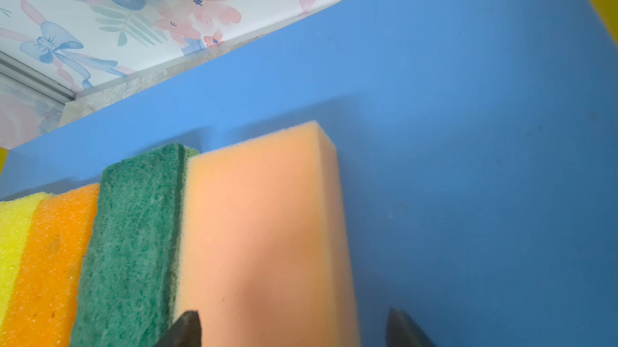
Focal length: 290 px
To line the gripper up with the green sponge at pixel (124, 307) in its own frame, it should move 8.4 cm left and 4.1 cm down.
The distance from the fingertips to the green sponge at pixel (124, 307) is 10.2 cm.
